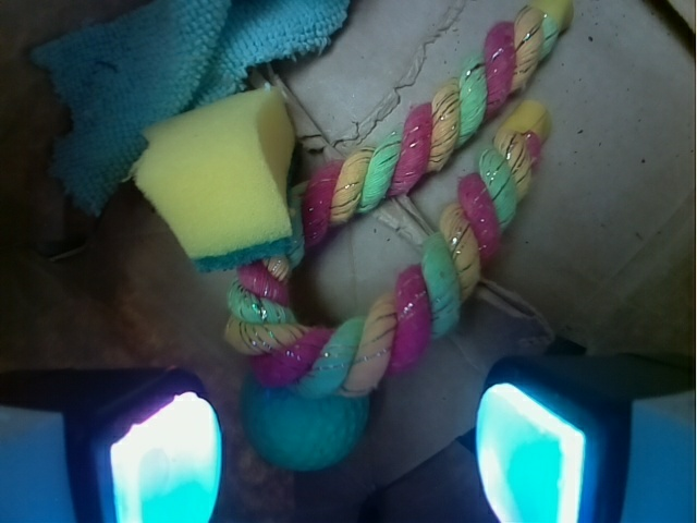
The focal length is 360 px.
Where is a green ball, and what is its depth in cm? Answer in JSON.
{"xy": [298, 433], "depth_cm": 9.7}
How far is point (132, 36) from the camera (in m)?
0.101
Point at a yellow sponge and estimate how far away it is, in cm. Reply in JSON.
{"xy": [211, 169], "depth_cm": 7.1}
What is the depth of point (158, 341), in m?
0.136
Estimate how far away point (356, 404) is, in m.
0.103
